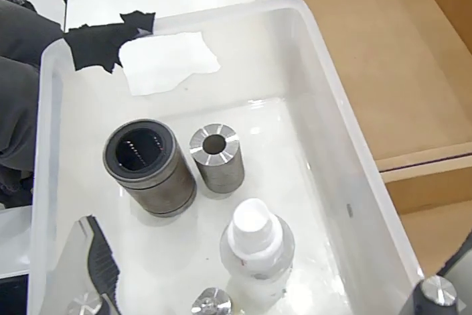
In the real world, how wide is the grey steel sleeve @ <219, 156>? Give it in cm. Around 4 cm across.
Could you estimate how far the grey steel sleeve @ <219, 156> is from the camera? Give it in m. Estimated at 0.24 m.
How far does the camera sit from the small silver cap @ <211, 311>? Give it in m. It's 0.20 m away.
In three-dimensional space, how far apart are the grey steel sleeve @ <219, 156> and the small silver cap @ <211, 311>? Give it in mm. Roughly 110 mm.
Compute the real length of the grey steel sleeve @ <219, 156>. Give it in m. It's about 0.06 m long.
